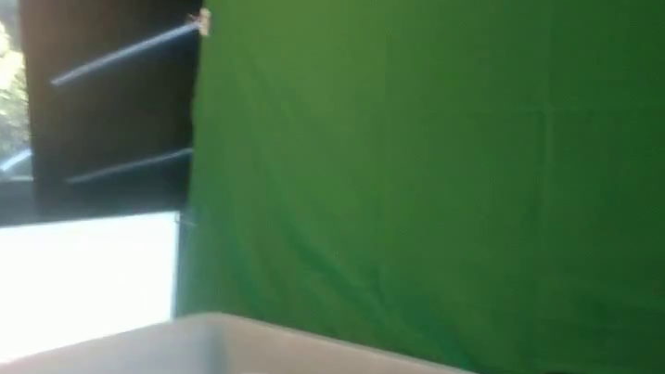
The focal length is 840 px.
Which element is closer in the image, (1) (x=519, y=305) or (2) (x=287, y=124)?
(1) (x=519, y=305)

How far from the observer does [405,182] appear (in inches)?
34.03

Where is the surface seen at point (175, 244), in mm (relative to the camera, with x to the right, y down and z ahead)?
(-207, 76, 1115)

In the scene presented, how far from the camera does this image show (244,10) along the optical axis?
1.01 m

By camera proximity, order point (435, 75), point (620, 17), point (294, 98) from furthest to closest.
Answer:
1. point (294, 98)
2. point (435, 75)
3. point (620, 17)

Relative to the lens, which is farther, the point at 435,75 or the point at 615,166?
the point at 435,75

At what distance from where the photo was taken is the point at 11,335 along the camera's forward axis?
105.8 centimetres

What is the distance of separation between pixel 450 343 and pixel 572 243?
6.62 inches

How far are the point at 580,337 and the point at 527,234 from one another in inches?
4.11

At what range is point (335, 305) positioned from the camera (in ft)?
3.05

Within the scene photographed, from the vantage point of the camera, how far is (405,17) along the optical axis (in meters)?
0.86

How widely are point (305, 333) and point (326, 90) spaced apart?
0.28m

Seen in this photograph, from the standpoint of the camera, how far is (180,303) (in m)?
1.10

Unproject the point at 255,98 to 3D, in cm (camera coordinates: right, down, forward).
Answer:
(-9.1, -10.4, 100.5)

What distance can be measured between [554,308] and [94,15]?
0.66m

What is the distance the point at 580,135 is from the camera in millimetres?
743

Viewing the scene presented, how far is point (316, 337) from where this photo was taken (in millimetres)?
917

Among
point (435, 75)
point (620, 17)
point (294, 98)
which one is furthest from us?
point (294, 98)

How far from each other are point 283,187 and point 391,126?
17.0 cm

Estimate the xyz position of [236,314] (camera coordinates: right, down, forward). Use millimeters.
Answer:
(-119, 157, 1035)

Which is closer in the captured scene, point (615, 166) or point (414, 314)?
point (615, 166)

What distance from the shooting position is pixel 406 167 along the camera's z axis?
86.4 centimetres
